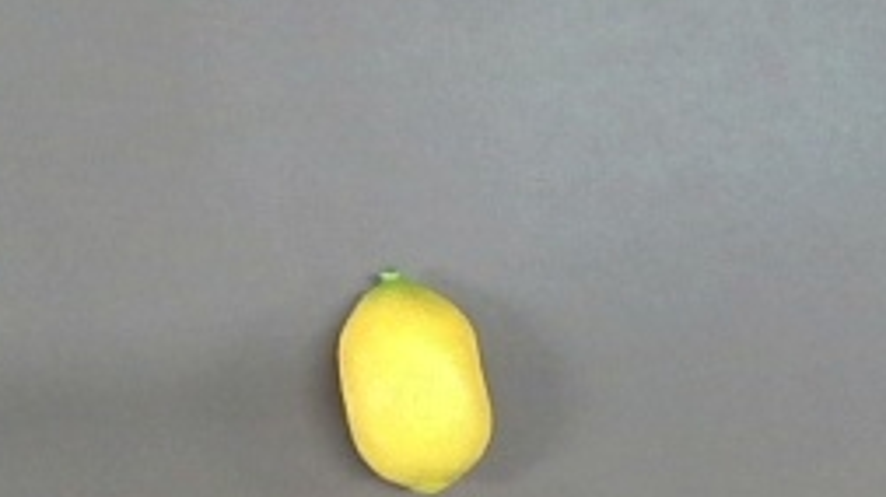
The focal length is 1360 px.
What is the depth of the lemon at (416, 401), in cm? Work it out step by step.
Actual span ~ 9.3 cm
Opposite edges: (391, 270), (434, 490)
Span in pixels = sqrt((434 - 391)**2 + (490 - 270)**2) = 224 px
Distance from the camera = focal length * actual span / span in pixels = 1360 * 9.3 / 224 = 56.5 cm
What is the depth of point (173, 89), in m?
0.572
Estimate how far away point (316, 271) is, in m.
0.587
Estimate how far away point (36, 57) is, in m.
0.569
